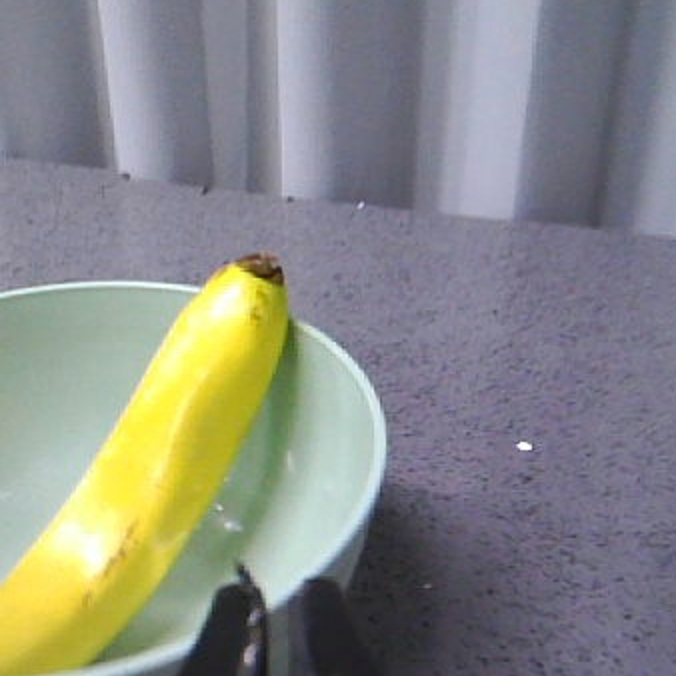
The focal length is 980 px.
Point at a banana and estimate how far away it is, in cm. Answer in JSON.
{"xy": [111, 545], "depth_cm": 31.1}
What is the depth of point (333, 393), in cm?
31.8
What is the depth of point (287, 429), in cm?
34.3
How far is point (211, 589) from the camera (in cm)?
34.5
